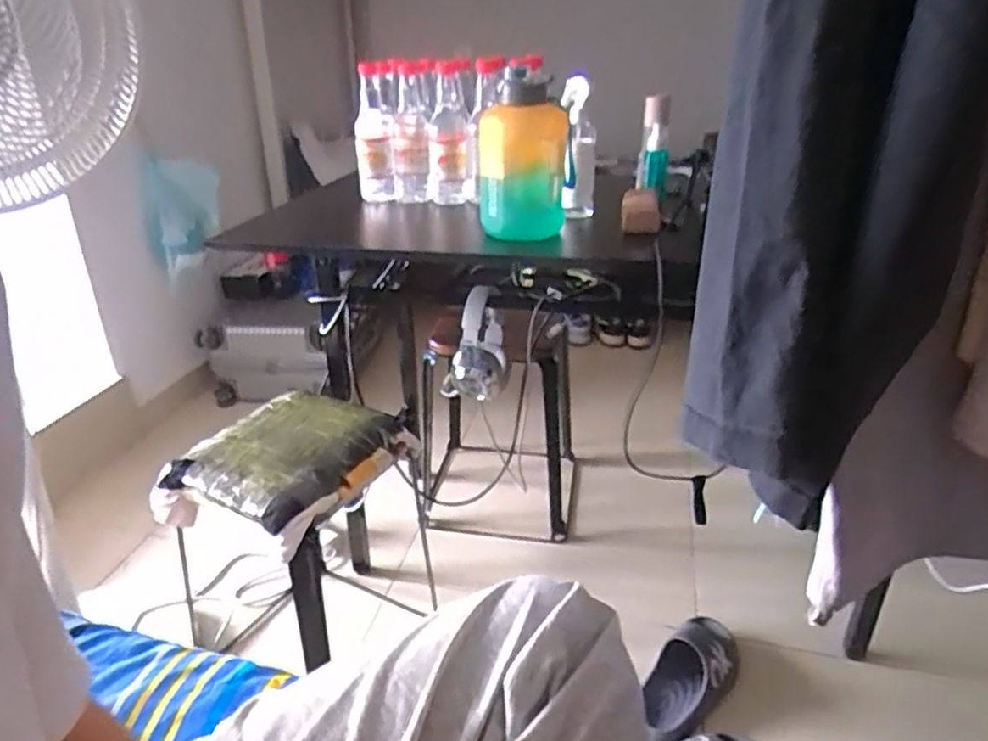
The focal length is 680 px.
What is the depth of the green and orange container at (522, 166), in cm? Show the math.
Edges: (522, 69), (522, 242)
Physical size ≈ 24.9 cm
Apparent size = 242 - 69 = 173 px
Distance from the camera = focal length × physical size / apparent size = 680 × 24.9 / 173 = 97.9 cm
